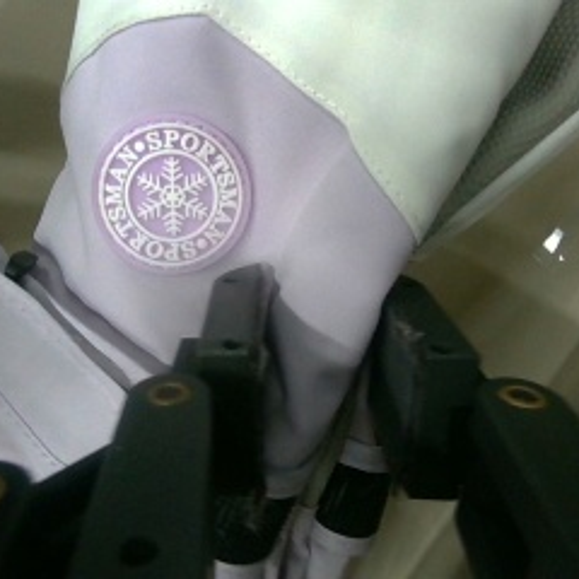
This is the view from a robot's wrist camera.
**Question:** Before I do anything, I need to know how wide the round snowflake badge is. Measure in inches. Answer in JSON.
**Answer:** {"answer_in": 1.0}

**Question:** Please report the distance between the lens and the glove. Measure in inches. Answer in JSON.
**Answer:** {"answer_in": 3.4}

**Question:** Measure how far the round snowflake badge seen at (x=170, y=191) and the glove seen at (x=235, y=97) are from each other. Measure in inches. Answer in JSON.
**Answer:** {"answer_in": 0.7}

